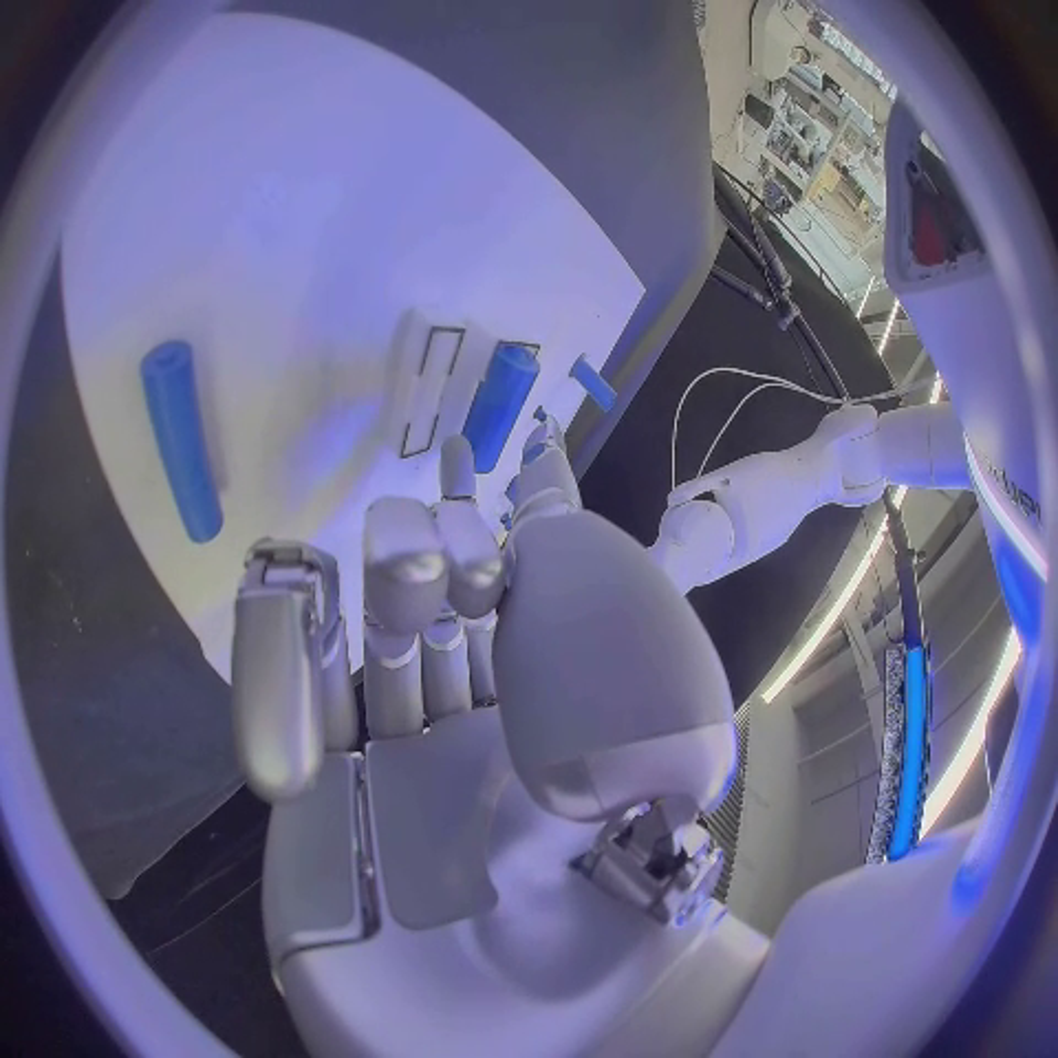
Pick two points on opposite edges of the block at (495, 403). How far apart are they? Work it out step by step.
Real span ~ 2.3 cm
Edge pixels: (477, 395), (520, 414)
Span in the image = sqrt((520 - 477)**2 + (414 - 395)**2) = 47 px
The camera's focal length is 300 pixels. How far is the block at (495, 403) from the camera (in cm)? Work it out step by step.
Distance = focal length * real span / span in the image = 300 * 2.3 / 47 = 14.7 cm
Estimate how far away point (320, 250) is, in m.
0.058
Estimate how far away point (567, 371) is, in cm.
24.4
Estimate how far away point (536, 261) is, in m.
0.129
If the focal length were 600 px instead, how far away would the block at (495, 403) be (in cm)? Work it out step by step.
Distance = focal length * real span / span in the image = 600 * 2.3 / 47 = 29.4 cm
